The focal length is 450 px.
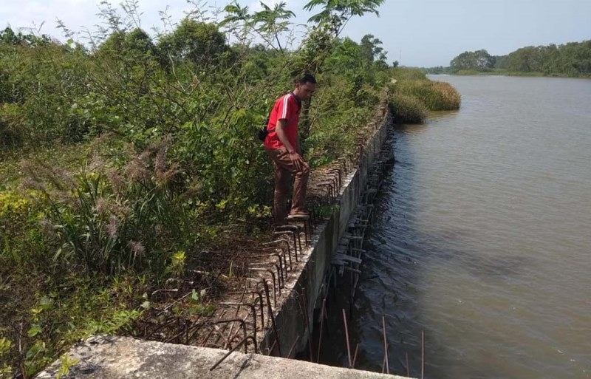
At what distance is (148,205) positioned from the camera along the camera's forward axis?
12.2 ft

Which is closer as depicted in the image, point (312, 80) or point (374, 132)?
point (312, 80)

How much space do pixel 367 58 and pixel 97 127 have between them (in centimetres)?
2238

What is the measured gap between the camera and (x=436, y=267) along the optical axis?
743 centimetres

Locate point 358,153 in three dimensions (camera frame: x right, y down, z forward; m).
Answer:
(1.27, -0.73, 8.93)

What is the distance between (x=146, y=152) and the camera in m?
3.73

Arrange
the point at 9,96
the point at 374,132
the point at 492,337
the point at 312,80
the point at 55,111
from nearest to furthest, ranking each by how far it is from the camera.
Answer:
the point at 312,80 < the point at 492,337 < the point at 55,111 < the point at 9,96 < the point at 374,132

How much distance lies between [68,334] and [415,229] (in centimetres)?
747

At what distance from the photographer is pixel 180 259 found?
359cm

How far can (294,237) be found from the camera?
4.41 meters

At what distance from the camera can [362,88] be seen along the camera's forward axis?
15414 mm

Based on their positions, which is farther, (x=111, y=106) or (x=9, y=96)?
(x=9, y=96)

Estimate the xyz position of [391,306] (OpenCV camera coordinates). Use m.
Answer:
(1.37, 1.66, 6.34)

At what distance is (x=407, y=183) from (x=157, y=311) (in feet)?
34.1

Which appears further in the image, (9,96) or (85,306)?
(9,96)

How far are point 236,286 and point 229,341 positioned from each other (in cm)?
92

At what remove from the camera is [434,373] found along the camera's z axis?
16.5ft

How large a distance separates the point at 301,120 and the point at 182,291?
370cm

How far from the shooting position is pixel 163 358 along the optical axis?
2430 millimetres

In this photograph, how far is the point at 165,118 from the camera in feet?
16.3

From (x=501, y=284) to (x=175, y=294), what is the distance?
5.39 metres

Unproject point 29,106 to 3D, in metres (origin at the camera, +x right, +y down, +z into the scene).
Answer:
(-4.73, -1.47, 7.91)

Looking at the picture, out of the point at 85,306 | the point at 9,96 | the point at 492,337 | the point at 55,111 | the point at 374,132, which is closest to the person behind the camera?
the point at 85,306
